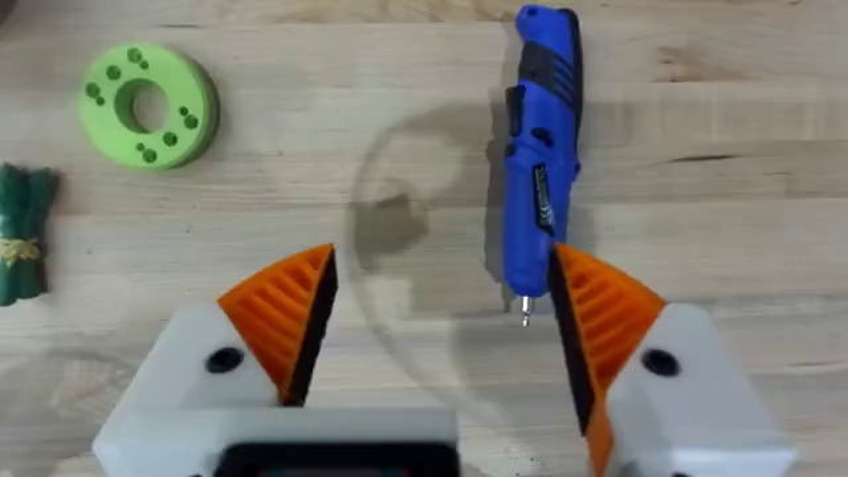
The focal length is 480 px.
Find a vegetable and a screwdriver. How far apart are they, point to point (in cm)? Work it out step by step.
Vegetable: pixel (24, 232), depth ≈ 34.8 cm
Screwdriver: pixel (543, 158), depth ≈ 33.2 cm
Gap in the image plane ≈ 37.3 cm
Depth gap = 34.8 - 33.2 = 1.6 cm
Total distance = sqrt(gap in the image plane^2 + depth gap^2) = sqrt(37.3^2 + 1.6^2) = 37.3 cm
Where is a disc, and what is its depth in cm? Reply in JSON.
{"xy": [147, 105], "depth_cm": 35.5}
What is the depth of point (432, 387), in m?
0.393
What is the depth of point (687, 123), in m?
0.373
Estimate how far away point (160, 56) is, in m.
0.334
